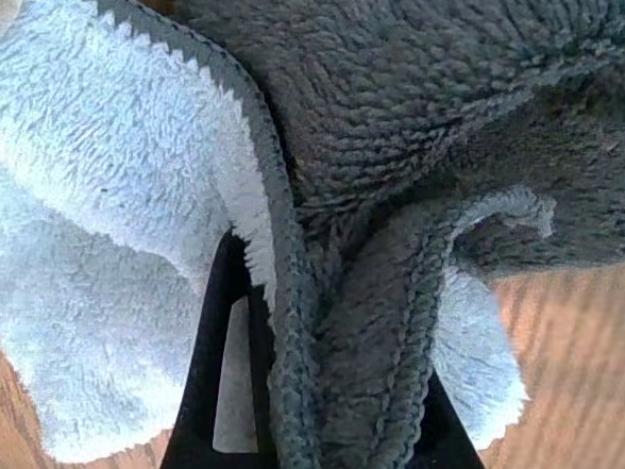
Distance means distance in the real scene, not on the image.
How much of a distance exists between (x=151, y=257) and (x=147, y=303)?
1.2 cm

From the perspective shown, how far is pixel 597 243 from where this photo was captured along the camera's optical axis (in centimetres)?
13.5

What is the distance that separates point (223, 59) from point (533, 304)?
100 millimetres

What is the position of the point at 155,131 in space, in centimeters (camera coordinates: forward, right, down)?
(13.1, -3.0, -1.9)

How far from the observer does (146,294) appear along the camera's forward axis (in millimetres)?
156

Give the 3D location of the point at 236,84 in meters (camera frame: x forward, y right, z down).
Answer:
(0.123, -0.014, -0.026)

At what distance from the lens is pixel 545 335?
183mm

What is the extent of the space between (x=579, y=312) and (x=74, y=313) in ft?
0.405

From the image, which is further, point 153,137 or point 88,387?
point 88,387

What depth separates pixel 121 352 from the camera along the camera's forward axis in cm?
16.2

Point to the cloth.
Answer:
(490, 74)

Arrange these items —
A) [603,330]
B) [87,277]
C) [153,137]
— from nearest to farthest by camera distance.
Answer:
[153,137]
[87,277]
[603,330]

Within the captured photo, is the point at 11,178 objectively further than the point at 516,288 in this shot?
No

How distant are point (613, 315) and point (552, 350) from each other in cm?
1.7

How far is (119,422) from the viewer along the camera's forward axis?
169 mm

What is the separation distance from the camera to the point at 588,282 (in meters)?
0.172

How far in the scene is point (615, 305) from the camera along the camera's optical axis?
0.177m

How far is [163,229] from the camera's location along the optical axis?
14.2 centimetres
